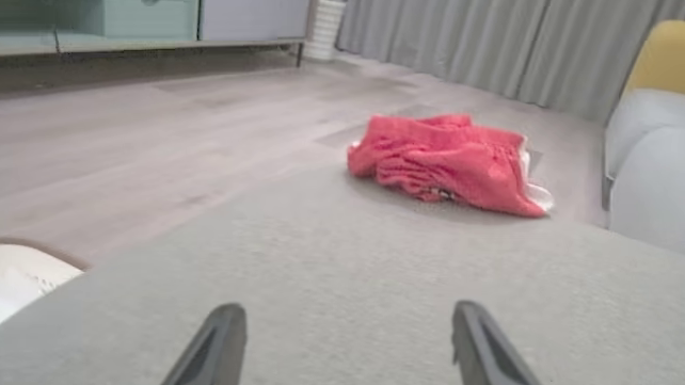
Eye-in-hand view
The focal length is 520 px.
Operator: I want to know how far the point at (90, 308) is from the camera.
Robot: about 292mm
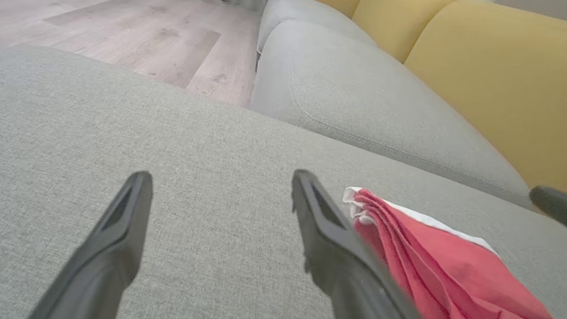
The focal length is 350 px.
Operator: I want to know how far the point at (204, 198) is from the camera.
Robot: about 286mm
